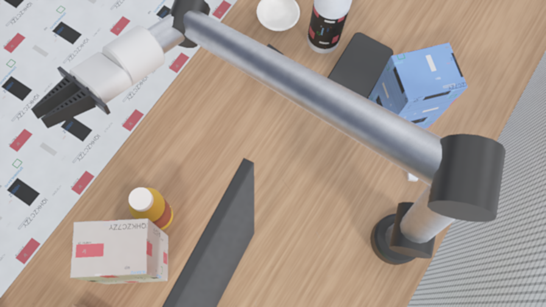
Estimate depth: the box at pixel (119,251). Answer: 61.2 centimeters
Farther one, the bowl at pixel (278,14) or the bottle at pixel (150,206)? Answer: the bowl
Which is further into the scene, the surface at (392,239) or the surface at (167,197)? Answer: the surface at (167,197)
Estimate the distance from the camera to the surface at (64,108). Answer: 66.5 centimeters
